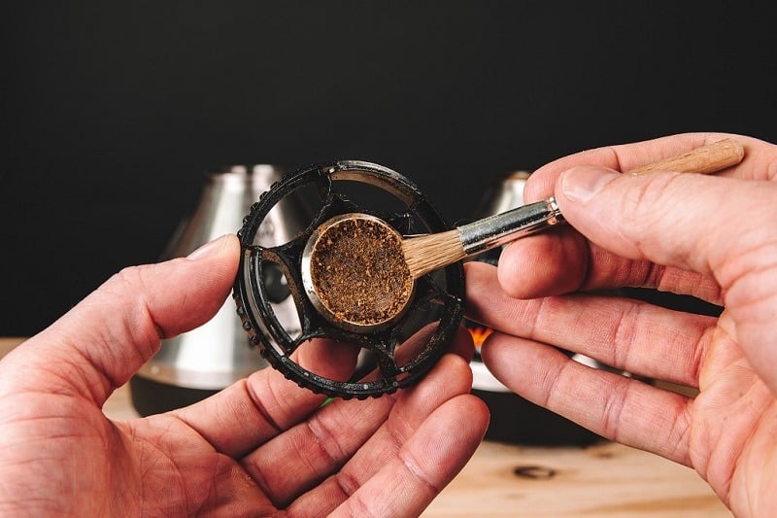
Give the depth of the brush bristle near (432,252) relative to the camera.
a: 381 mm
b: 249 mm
a

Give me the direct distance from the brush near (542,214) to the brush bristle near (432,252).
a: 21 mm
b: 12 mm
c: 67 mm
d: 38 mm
d

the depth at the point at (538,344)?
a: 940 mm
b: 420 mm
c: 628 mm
b

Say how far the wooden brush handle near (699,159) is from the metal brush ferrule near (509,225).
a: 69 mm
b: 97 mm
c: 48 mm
a

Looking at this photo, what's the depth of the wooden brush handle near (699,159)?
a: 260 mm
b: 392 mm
b

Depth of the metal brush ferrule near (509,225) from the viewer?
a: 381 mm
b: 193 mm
a

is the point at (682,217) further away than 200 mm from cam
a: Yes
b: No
a

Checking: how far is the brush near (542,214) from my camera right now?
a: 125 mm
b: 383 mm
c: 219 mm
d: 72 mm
b

